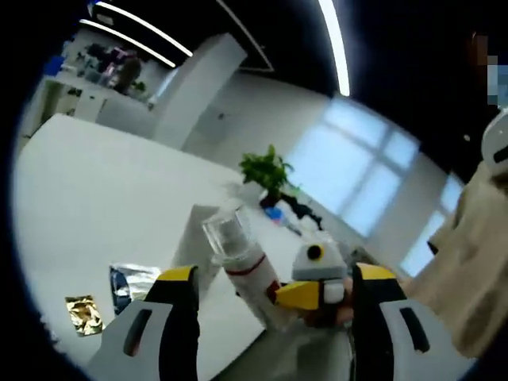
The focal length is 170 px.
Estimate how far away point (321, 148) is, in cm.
229.7
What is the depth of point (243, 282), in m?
0.114
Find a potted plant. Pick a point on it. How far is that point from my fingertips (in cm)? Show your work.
Where the fingertips would meet: at (266, 260), depth ≈ 12.4 cm
Potted plant: at (265, 170), depth ≈ 109.3 cm
Forward = object depth - fingertip depth = 109.3 - 12.4 = 96.9 cm
Right of the fingertips ≈ -2.6 cm
Down from the fingertips ≈ -21.3 cm
Total distance = sqrt(forward^2 + right^2 + down^2) = sqrt(96.9^2 + (-2.6)^2 + (-21.3)^2) = 99.2 cm
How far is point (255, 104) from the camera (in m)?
2.737
